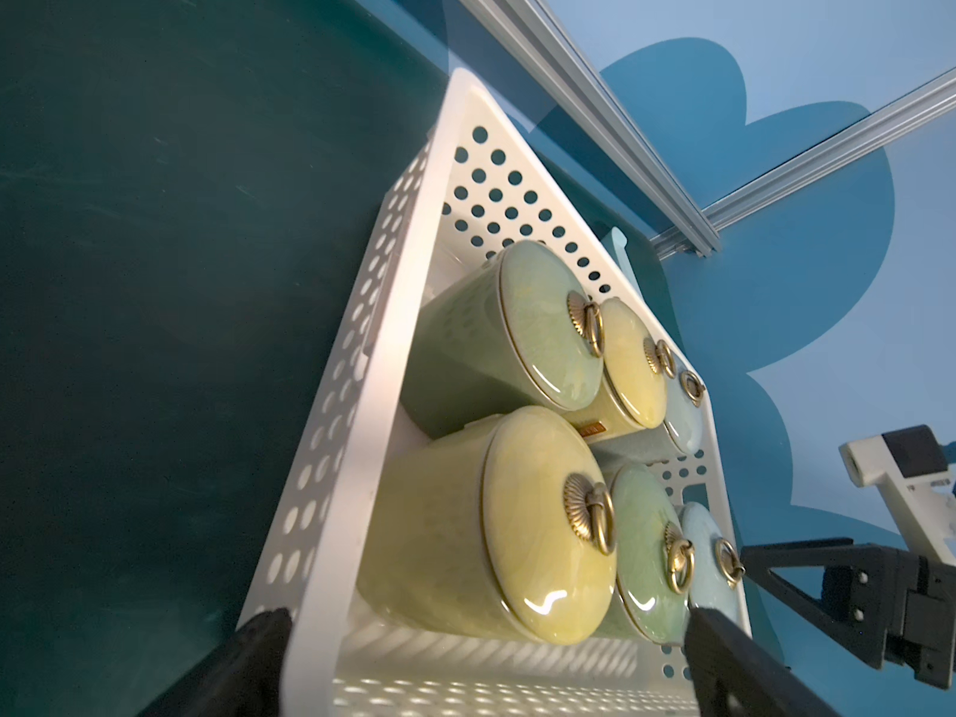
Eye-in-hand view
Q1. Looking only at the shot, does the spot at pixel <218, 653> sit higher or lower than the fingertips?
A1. Lower

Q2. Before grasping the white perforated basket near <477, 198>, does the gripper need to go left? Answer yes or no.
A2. Yes

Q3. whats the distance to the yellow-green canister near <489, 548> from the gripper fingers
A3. Roughly 3 cm

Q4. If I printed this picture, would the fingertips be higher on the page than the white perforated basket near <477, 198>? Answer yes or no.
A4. No

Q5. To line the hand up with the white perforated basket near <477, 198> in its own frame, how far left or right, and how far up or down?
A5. 1 cm to the left; 7 cm up

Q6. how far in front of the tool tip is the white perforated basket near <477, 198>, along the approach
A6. Roughly 20 cm

